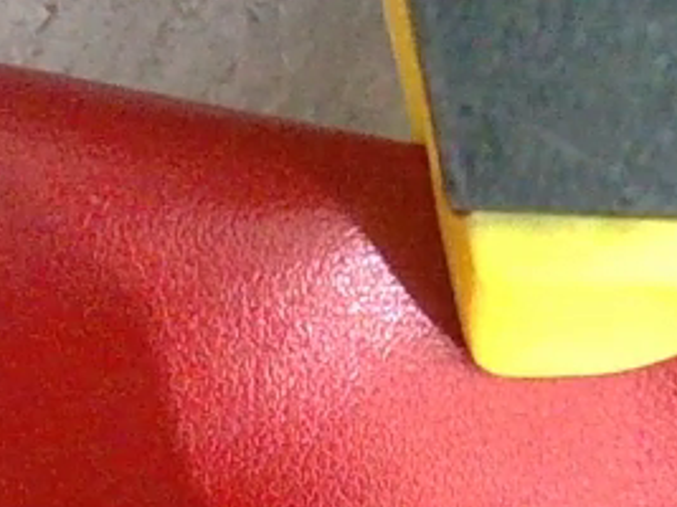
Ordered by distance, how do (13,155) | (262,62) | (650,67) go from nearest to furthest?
(650,67) → (13,155) → (262,62)

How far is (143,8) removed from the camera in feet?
0.372

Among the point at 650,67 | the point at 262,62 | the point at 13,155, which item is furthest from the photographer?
the point at 262,62

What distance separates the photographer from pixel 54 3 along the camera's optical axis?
11.1 centimetres

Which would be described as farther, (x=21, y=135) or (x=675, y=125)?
(x=21, y=135)

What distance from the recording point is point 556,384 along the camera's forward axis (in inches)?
3.50

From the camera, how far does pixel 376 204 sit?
8.4cm

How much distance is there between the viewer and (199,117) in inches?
3.31

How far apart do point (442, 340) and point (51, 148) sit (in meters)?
0.036

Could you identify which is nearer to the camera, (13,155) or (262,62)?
(13,155)

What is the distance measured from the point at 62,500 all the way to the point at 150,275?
0.022 metres

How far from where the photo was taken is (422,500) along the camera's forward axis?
88 mm

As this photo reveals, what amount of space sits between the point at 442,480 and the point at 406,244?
0.021m

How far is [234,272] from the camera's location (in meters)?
0.083

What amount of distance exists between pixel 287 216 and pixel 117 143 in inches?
0.60

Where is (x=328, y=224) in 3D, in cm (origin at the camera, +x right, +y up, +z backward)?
(-0.1, 0.2, -8.4)

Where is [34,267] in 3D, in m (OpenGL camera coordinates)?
(-0.025, -0.001, -0.080)

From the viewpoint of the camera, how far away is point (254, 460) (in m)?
0.085

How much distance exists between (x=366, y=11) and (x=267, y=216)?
4.5 centimetres

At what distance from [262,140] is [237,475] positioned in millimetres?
28

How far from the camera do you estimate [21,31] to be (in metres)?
0.110

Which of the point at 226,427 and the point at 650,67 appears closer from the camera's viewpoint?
the point at 650,67

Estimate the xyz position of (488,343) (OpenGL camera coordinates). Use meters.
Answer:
(0.012, -0.007, -0.081)
